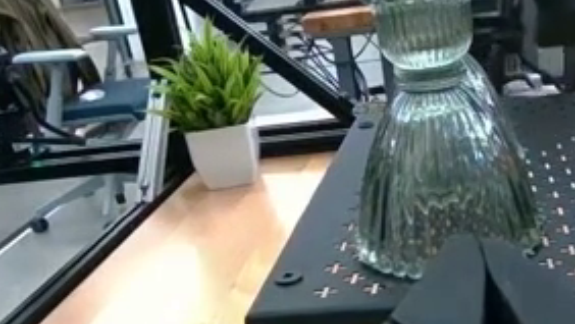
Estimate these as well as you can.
Is pixel [49, 155] farther from the camera than pixel [427, 233], or is it the other way around?
Answer:
Pixel [49, 155]
how far pixel [539, 233] from pixel [133, 320]
Answer:
About 34.7 cm
Give me the range from the camera to pixel [451, 133].
Answer:
About 20.3 cm
Out of pixel [133, 320] and pixel [539, 233], which one is the farther away?
Answer:
Pixel [133, 320]
Measure the straight-line distance from pixel [49, 155] to pixel [176, 284].
Answer:
About 40.9 cm
What distance is pixel [349, 322] from the camera at?
Answer:
About 19.9 cm
How far is pixel [349, 322] to pixel [427, 233]?
Answer:
About 3.7 cm
